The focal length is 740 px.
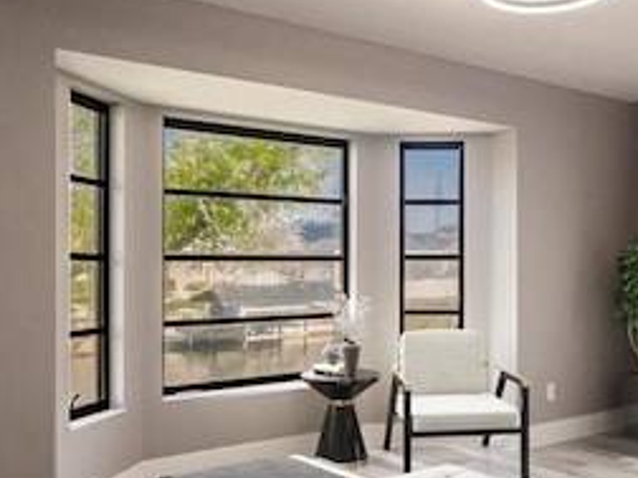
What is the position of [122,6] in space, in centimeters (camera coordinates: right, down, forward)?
(-90, -108, 360)

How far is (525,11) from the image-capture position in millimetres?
3099

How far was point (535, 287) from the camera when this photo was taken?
522 centimetres

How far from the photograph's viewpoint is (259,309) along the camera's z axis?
16.6 feet

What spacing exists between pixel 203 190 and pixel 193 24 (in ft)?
4.32

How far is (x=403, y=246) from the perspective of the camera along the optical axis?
18.1 ft

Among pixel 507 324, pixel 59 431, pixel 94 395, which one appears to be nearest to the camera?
pixel 59 431

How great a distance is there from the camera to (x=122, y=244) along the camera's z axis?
444 cm

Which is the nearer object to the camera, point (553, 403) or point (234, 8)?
point (234, 8)

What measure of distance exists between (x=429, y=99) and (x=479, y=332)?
1668 mm

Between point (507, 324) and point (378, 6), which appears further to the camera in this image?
point (507, 324)

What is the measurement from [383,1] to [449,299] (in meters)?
2.54

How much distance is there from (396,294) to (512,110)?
1568 millimetres

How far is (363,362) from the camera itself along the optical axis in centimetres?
538

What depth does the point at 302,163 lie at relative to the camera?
17.3 ft

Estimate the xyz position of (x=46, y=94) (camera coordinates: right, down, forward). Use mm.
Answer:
(-1178, -628, 3405)

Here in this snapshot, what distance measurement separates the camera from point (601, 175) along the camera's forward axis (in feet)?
18.5

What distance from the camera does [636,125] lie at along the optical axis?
230 inches

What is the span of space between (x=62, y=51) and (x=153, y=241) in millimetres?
1417

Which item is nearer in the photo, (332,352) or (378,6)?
(378,6)

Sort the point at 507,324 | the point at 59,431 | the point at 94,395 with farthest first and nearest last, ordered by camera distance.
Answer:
1. the point at 507,324
2. the point at 94,395
3. the point at 59,431

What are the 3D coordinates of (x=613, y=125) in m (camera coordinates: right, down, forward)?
(2.36, -0.90, 5.73)

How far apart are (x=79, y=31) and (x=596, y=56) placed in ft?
10.0
